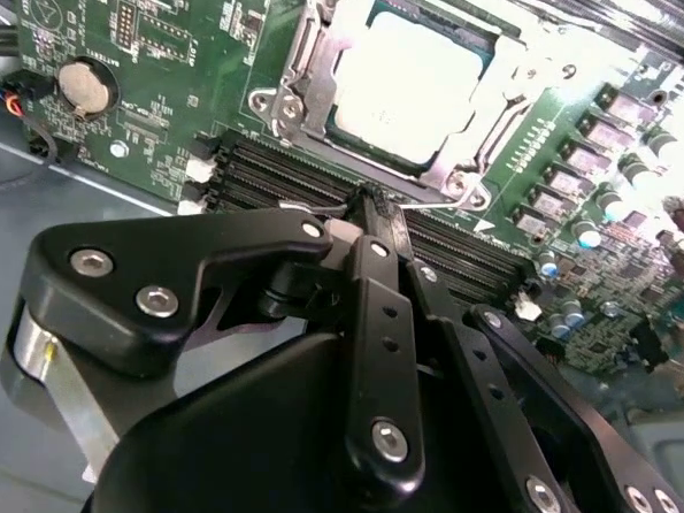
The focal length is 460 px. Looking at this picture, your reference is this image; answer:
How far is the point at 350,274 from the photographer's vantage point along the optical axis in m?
0.110

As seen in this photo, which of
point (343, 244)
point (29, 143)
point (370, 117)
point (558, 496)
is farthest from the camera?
point (29, 143)

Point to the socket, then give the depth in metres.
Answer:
(308, 43), 0.153 metres

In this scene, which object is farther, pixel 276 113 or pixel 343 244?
pixel 276 113

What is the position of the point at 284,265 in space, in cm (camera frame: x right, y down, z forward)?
(-1.4, 0.2, 10.8)

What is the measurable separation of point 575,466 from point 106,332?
0.091m

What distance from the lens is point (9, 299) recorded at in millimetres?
151

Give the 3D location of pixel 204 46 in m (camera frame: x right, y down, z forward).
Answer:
(-0.051, -0.077, 0.165)

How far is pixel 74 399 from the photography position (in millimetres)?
70

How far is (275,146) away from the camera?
0.605ft

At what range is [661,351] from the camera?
0.194 m

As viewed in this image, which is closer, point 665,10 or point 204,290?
point 204,290

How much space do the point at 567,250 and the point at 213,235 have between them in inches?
6.22

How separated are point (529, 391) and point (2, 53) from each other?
0.776 ft

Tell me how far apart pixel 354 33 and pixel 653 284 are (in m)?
0.165

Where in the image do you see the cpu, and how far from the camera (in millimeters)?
(417,84), 154 millimeters

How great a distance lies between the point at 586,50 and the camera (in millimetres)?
146

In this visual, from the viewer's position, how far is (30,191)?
186mm

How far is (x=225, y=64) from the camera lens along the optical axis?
0.168m
